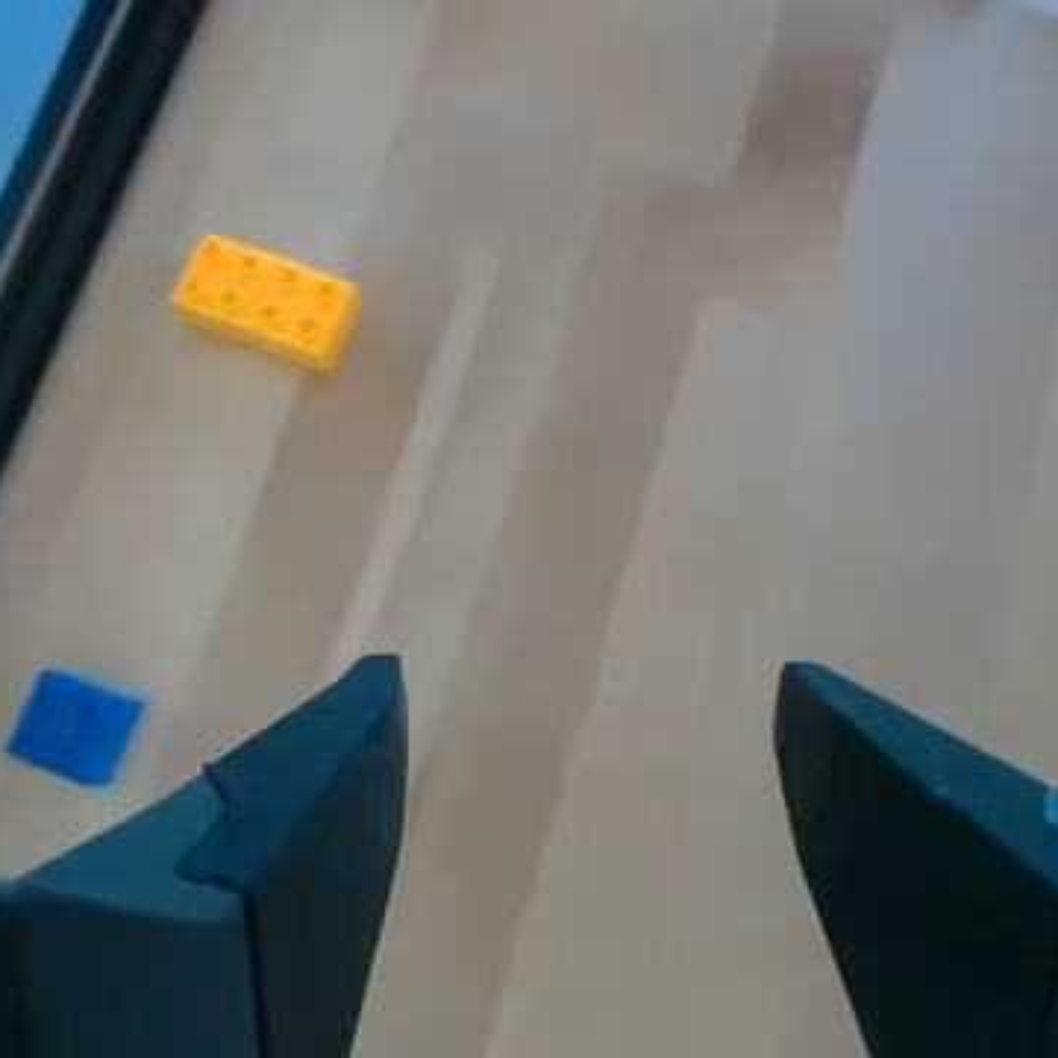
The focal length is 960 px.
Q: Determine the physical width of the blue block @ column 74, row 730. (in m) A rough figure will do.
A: 0.04 m.
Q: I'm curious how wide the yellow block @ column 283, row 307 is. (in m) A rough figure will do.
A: 0.03 m.
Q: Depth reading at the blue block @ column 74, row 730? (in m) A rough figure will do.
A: 0.33 m.
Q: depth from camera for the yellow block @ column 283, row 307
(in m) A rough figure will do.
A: 0.37 m.
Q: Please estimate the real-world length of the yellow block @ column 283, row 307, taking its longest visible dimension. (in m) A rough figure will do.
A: 0.07 m.
